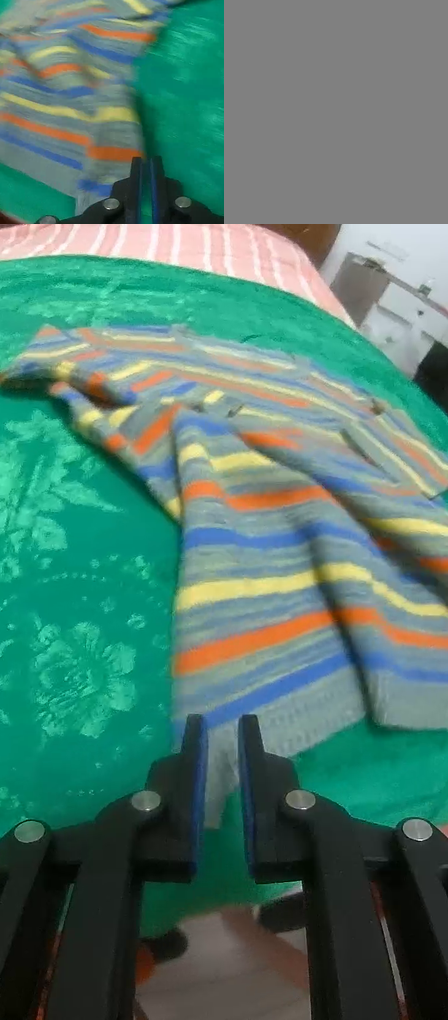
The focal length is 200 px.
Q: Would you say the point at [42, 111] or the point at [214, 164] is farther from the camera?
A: point at [42, 111]
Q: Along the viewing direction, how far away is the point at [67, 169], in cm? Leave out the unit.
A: 18.1
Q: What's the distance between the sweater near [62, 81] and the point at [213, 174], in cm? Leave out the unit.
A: 17.3
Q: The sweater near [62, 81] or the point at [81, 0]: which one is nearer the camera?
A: sweater near [62, 81]
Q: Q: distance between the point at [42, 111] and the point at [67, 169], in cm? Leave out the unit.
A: 7.2
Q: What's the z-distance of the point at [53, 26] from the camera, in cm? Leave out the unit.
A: 27.9
